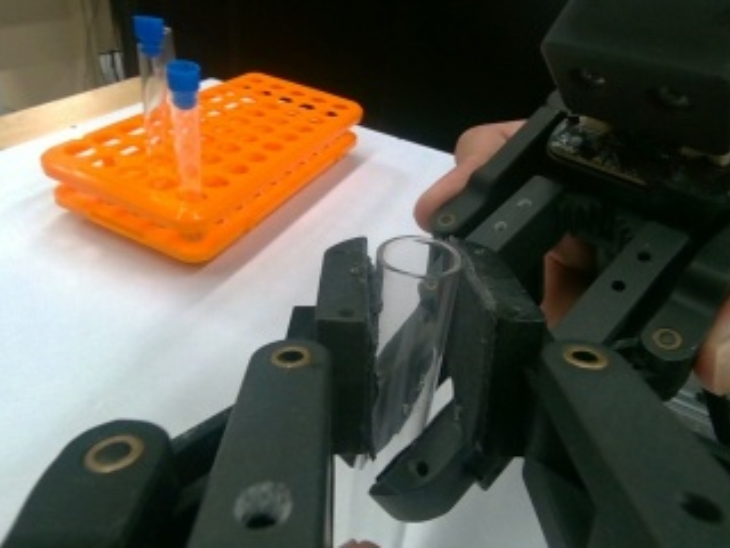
**camera to the surface at (21, 215) distance pls
Use millimeters. Number only.**
331

**What is the depth value of the surface at (646, 389), in millimeters? Number only.**
65

**I'm trying to tell which is farther from the camera, the surface at (614, 76) or the surface at (359, 46).**
surface at (359, 46)

**What depth does the camera see the surface at (359, 405) at, in millimeters? Number only.**
81

**How far is the surface at (566, 90) from me, looking through this camera, in millimeters? Number only.**
123

**For this image, determine the depth of the surface at (185, 524). Use millimeters. Number only.**
60

**Next, the distance between the surface at (185, 524) and the surface at (359, 405). Use millimeters. Number only.**
31

**Between the surface at (359, 46) and the surface at (21, 215), what's the distance, in millimeters? Number only.**
928

